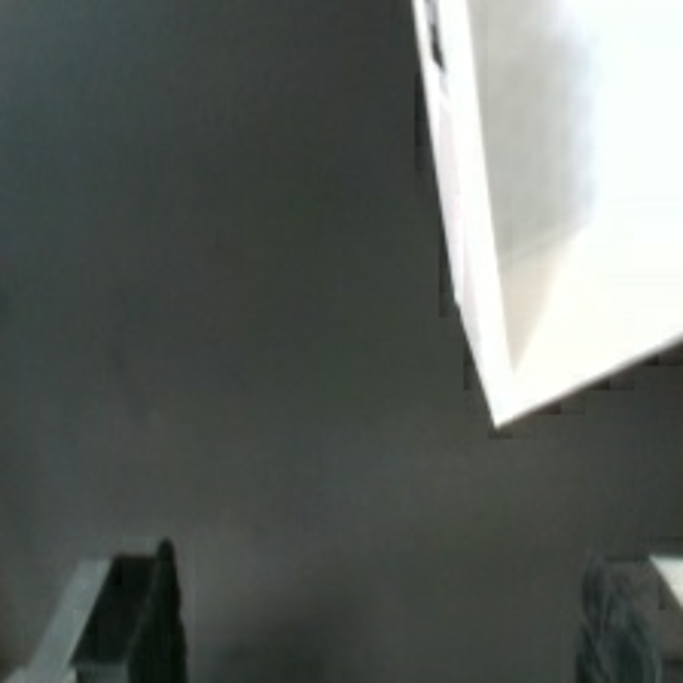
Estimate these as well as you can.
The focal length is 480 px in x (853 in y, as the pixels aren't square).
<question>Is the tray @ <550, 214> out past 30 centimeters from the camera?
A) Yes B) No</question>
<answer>B) No</answer>
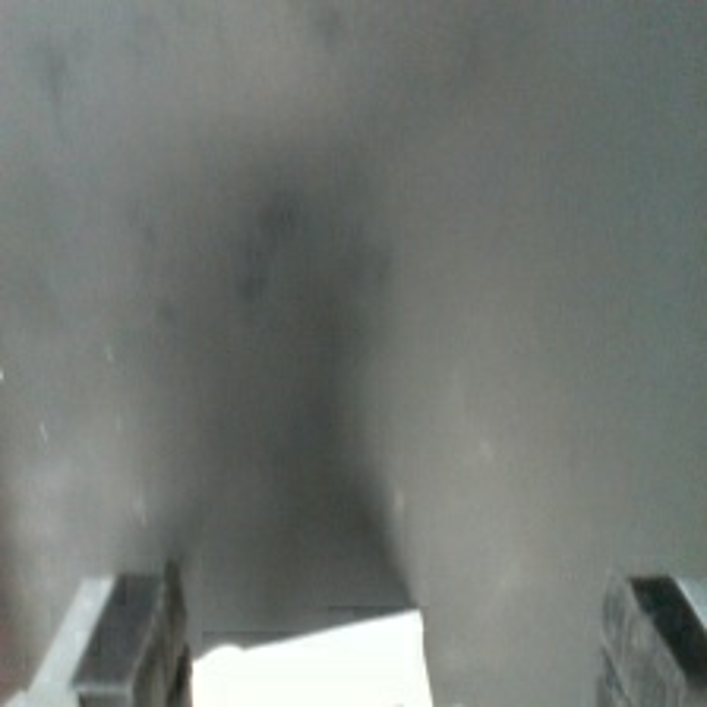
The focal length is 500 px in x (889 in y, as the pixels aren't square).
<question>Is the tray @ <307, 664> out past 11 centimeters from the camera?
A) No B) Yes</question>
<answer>B) Yes</answer>
